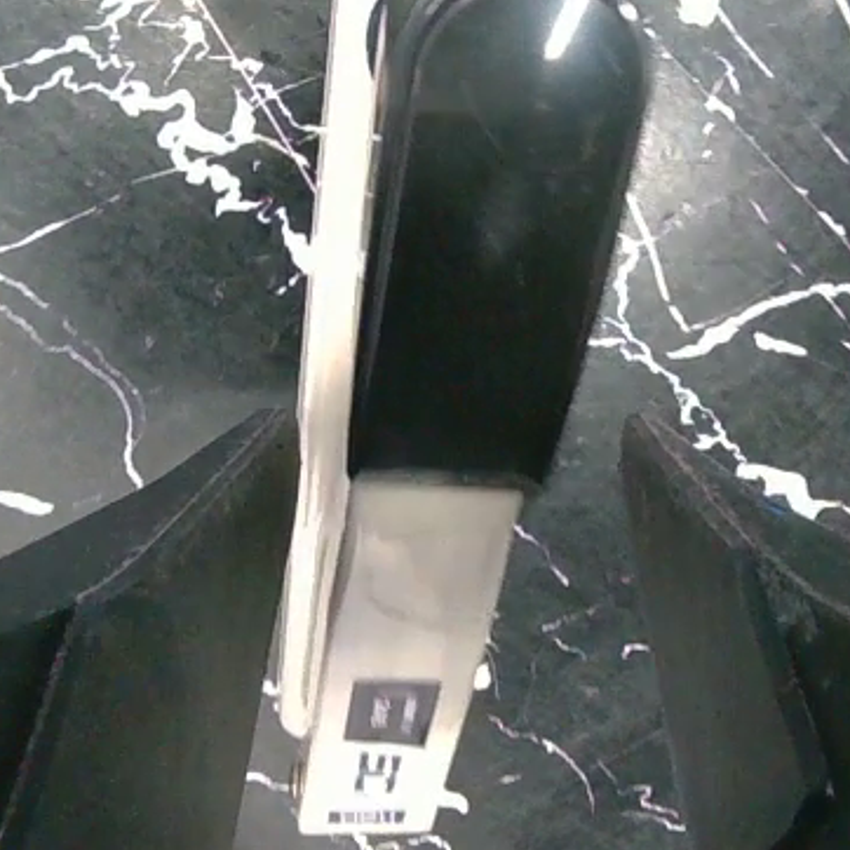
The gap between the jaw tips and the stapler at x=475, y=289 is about 6 cm.
